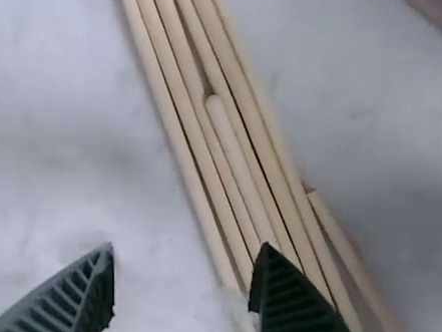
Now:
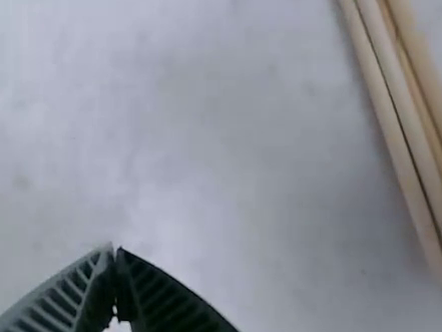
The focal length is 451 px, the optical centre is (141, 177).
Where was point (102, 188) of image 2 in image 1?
[10, 270]
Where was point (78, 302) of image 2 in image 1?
on the gripper
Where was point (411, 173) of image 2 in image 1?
hidden
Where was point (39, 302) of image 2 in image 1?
on the gripper
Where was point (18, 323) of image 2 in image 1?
on the gripper
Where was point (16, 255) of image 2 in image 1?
out of view
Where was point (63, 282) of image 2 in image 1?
on the gripper
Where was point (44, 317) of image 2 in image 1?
on the gripper
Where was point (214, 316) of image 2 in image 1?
on the gripper
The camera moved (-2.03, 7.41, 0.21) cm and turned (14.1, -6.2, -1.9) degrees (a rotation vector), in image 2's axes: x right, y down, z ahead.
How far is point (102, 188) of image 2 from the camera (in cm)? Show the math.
Match in image 1: (10, 270)
Lens distortion: small
With the camera's turn undone = (10, 270) rotated by (-14.1, 6.2, 1.9) degrees = (48, 386)
Parallax in y = 386 - 188 = 198 px
Pixels from centre = 386 - 177 = 209 px
Depth = (focal length * move down - pixels from centre * move ahead) / parallax = (451 * 7.41 - 209 * 0.21) / 198 = (3341.91 - 43.89) / 198 = 3298.02 / 198 = 16.7 cm
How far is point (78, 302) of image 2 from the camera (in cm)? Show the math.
Match in image 1: it moves with the camera, so can't triangulate
Estimated depth ~ 10.6 cm
